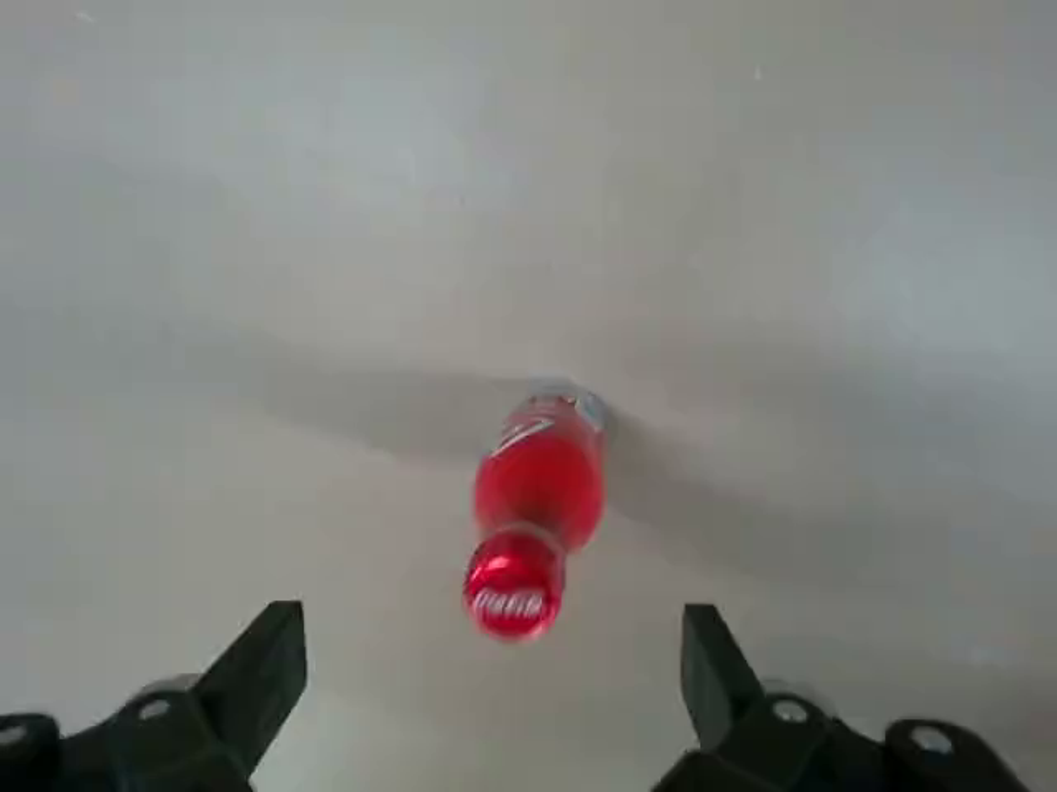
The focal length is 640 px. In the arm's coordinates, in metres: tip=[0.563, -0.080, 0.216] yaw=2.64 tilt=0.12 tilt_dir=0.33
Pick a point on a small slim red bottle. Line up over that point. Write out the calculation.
Small slim red bottle: pixel (540, 482)
Where the gripper would land: (516, 544)
Offset right in the image ≈ 0.004 m
Offset up in the image ≈ 0.006 m
Image right, in the arm's axes = (cos(yaw), sin(yaw)) = (cos(2.64), sin(2.64)) = (-0.877, 0.481)
Image up, in the arm's axes = (-sin(yaw), cos(yaw)) = (-0.481, -0.877)
Move = offset right × image right + offset up × image up = 0.004 × (-0.877, 0.481) + 0.006 × (-0.481, -0.877) = (-0.006, -0.003) m
New position = tip + move = (0.563, -0.080) + (-0.006, -0.003) = (0.557, -0.083) m
Distance to move = √((-0.006)² + (-0.003)²) = 0.007 m
Lined up already (within 0.02 m)? 0.007 < 0.02, so yes
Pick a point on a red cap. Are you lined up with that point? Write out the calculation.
Red cap: pixel (516, 576)
Where the gripper would land: (516, 544)
Offset right in the image ≈ 0.001 m
Offset up in the image ≈ -0.006 m
Image right, in the arm's axes = (cos(yaw), sin(yaw)) = (cos(2.64), sin(2.64)) = (-0.877, 0.481)
Image up, in the arm's axes = (-sin(yaw), cos(yaw)) = (-0.481, -0.877)
Move = offset right × image right + offset up × image up = 0.001 × (-0.877, 0.481) + (-0.006) × (-0.481, -0.877) = (0.002, 0.006) m
New position = tip + move = (0.563, -0.080) + (0.002, 0.006) = (0.565, -0.074) m
Distance to move = √(0.002² + 0.006²) = 0.006 m
Lined up (within 0.02 m)? 0.006 < 0.02, so yes
